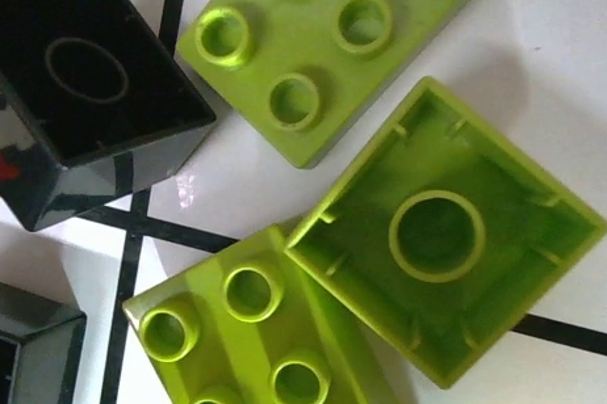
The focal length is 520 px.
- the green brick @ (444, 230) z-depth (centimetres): 8.1
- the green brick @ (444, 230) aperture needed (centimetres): 3.2
